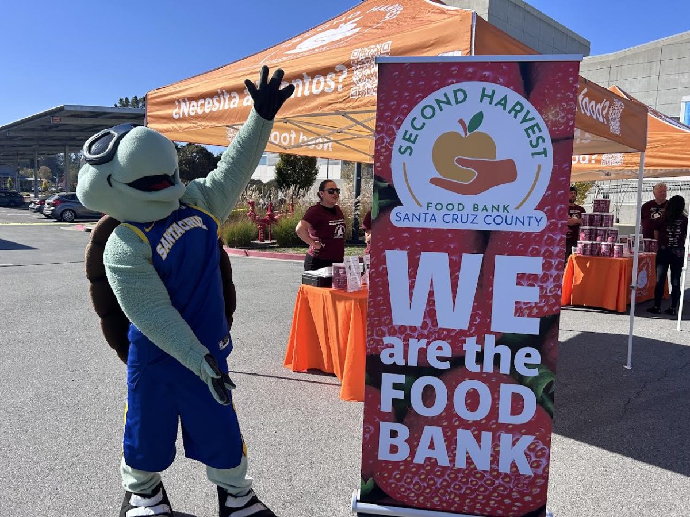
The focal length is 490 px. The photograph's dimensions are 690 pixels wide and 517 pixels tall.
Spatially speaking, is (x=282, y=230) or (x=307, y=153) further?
(x=282, y=230)

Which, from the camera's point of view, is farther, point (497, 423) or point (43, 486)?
point (43, 486)

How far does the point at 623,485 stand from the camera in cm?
264

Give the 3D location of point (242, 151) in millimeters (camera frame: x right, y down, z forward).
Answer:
(-483, -502, 2297)

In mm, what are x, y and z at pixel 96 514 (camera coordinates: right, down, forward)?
(-1164, 1201, 2285)

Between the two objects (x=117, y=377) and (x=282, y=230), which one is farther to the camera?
(x=282, y=230)

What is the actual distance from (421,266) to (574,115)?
85 centimetres

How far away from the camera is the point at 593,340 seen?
5.38m

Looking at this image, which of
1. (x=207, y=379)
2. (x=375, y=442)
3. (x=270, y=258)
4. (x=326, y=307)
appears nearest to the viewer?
(x=207, y=379)

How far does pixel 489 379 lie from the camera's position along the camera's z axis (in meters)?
2.07

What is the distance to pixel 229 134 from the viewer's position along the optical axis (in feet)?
17.2

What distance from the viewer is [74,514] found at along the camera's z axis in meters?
2.29

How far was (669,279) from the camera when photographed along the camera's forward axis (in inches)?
375

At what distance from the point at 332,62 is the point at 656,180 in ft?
66.3

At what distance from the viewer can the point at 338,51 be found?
3.38 m

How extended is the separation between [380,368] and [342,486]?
859 mm

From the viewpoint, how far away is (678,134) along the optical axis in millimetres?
6055

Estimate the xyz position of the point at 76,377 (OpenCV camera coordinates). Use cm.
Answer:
(-218, 97, 397)

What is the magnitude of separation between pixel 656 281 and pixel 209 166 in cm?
2765

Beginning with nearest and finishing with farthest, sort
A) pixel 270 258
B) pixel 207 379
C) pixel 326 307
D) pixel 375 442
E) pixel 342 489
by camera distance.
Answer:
pixel 207 379
pixel 375 442
pixel 342 489
pixel 326 307
pixel 270 258

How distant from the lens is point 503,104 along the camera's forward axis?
77.5 inches

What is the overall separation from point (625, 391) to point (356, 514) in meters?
2.72

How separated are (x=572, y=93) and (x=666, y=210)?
574 cm
